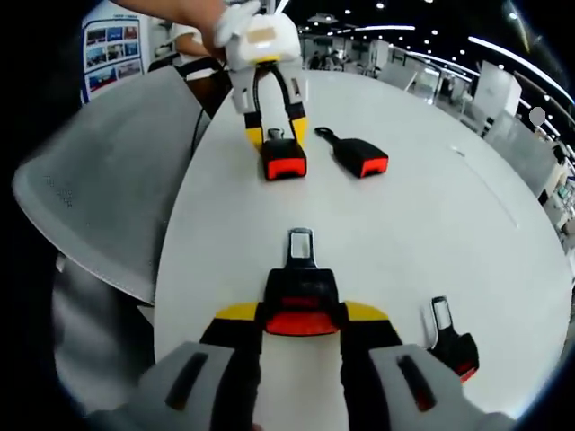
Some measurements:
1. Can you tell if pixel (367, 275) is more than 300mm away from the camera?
No
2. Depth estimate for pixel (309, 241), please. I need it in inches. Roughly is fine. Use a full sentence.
Pixel (309, 241) lies at roughly 6in from the camera.
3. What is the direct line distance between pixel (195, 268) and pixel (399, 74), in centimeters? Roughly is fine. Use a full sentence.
A string stretched from pixel (195, 268) to pixel (399, 74) would measure 177cm.
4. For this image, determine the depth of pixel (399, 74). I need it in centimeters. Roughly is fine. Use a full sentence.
The camera sees pixel (399, 74) at a depth of 102cm.
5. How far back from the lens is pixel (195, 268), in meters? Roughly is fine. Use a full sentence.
Pixel (195, 268) is at a depth of 0.15m.
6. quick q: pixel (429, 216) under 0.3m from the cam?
Yes
